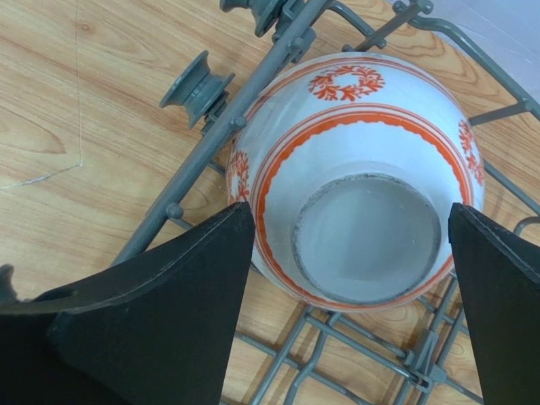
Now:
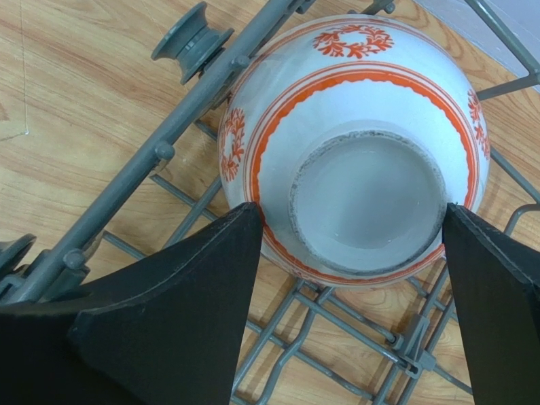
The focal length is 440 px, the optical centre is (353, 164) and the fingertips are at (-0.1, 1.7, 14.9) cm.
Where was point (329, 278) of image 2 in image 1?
[336, 306]
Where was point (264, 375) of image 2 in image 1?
[282, 395]
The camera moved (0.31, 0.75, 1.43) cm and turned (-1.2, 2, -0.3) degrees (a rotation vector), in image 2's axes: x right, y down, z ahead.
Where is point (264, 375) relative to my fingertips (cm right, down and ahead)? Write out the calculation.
In image 1: (282, 395)
Lens distortion: small
Without the rotation = (282, 395) rotated by (1.2, -2, 0.3) degrees = (266, 384)
Disparity in y = 384 − 375 = 9 px, too small to triangulate
Estimated depth ≈ 19.8 cm
Right of the camera = (x − centre x) × depth / focal length = (264 − 353) × 19.8 / 440 = -4.0 cm
Down from the camera = (y − centre y) × depth / focal length = (375 − 164) × 19.8 / 440 = 9.5 cm
From the fingertips = (right, down, depth) − fingertips = (-4.0, 9.5, 19.8) − (-0.1, 1.7, 14.9) = (-3.9, 7.8, 4.9) cm
If I closed now, would that point be between the fingertips? no
